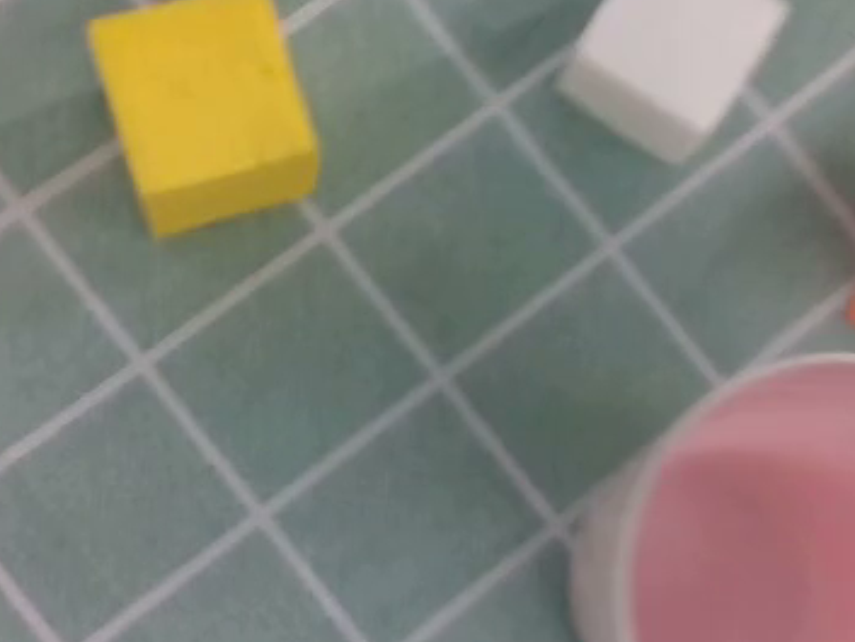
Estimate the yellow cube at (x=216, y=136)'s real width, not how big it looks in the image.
about 3.6 centimeters

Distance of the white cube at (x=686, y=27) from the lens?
about 31.6 centimeters

